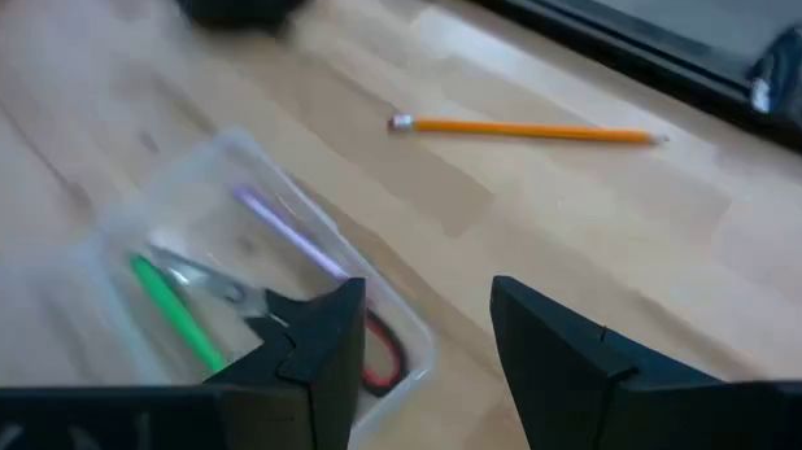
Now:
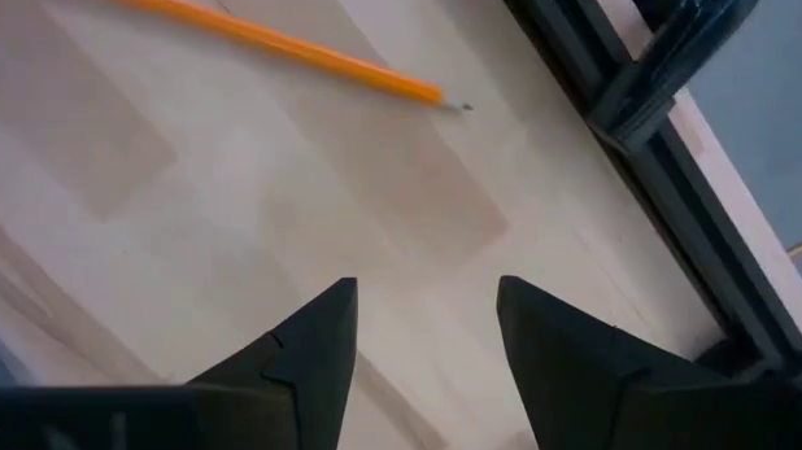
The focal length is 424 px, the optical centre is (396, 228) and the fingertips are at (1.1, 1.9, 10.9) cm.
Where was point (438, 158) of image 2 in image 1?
[661, 169]
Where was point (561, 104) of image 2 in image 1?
[728, 127]
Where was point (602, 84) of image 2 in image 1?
[747, 99]
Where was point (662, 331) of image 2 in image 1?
out of view
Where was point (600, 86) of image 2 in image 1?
[746, 100]
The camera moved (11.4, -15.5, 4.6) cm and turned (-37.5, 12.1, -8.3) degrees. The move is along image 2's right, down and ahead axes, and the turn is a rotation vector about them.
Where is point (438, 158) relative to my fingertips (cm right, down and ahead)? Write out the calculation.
Same point in image 1: (661, 169)
Lens distortion: small
Without the rotation = (661, 169) rotated by (37.5, -12.1, 8.3) degrees = (640, -117)
Shift in y = -117 - 158 = -275 px
Pixels from centre = -117 - 228 = -345 px
Depth = (focal length * move down - pixels from centre * move ahead) / shift = (424 * (-15.5) - (-345) * 4.6) / (-275) = (-6572 - (-1587)) / (-275) = -4985 / (-275) = 18.1 cm
Right of the camera = (x - centre x) * depth / focal length = (438 - 396) * 18.1 / 424 = 1.8 cm
Down from the camera = (y - centre y) * depth / focal length = (158 - 228) * 18.1 / 424 = -3.0 cm
Offset = (right, down, depth) - fingertips = (1.8, -3.0, 18.1) - (1.1, 1.9, 10.9) = (0.7, -4.9, 7.2) cm
Between the fingers? no
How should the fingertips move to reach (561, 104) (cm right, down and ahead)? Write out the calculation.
Same point in image 1: (728, 127)
Lens distortion: small
Without the rotation = (728, 127) rotated by (37.5, -12.1, 8.3) degrees = (735, -160)
Shift in y = -160 - 104 = -264 px
Pixels from centre = -160 - 228 = -388 px
Depth = (focal length * move down - pixels from centre * move ahead) / shift = (424 * (-15.5) - (-388) * 4.6) / (-264) = (-6572 - (-1784.8)) / (-264) = -4787.2 / (-264) = 18.1 cm
Right of the camera = (x - centre x) * depth / focal length = (561 - 396) * 18.1 / 424 = 7.0 cm
Down from the camera = (y - centre y) * depth / focal length = (104 - 228) * 18.1 / 424 = -5.3 cm
Offset = (right, down, depth) - fingertips = (7.0, -5.3, 18.1) - (1.1, 1.9, 10.9) = (5.9, -7.2, 7.2) cm
Between the fingers? no
